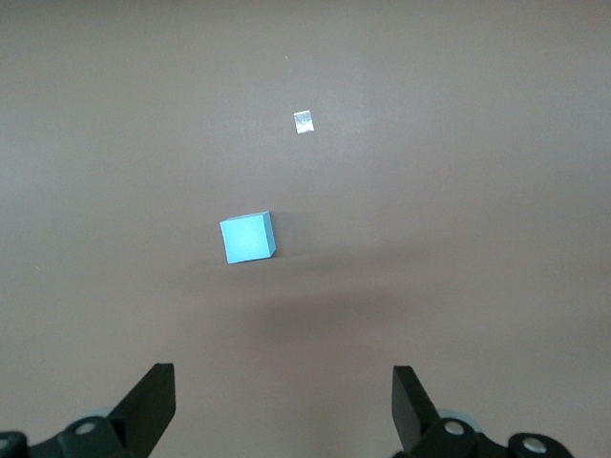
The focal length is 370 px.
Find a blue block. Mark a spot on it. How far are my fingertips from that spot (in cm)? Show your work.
Where the fingertips would meet: pixel (285, 372), depth ~ 16.4 cm
Blue block: pixel (249, 240), depth ~ 50.5 cm
Forward = object depth - fingertip depth = 50.5 - 16.4 = 34.1 cm
Right of the fingertips ~ -7.0 cm
Down from the fingertips ~ -5.2 cm
Distance = sqrt(forward**2 + right**2 + down**2) = sqrt(34.1**2 + (-7.0)**2 + (-5.2)**2) = 35.2 cm
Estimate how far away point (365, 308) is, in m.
0.582
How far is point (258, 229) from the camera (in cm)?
50.2
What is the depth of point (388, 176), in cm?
55.0
